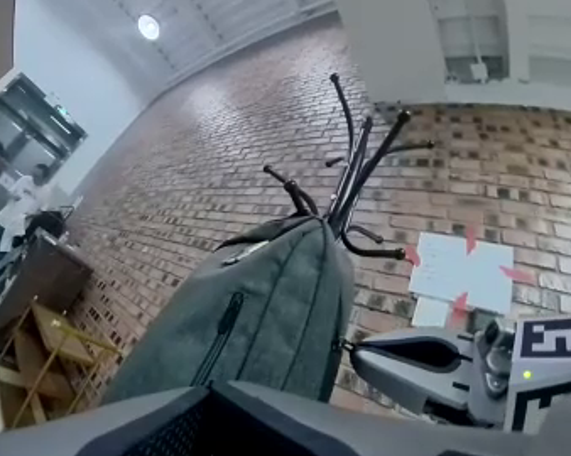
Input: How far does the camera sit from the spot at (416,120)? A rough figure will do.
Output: 116 centimetres
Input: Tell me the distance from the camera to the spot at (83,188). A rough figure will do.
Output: 332 centimetres
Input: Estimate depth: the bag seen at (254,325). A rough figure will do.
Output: 22 centimetres
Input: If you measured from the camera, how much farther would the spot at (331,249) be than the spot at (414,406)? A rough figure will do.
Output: 11 centimetres
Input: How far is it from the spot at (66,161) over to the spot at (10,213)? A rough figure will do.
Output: 195 centimetres
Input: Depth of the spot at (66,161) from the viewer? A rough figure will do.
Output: 318 centimetres
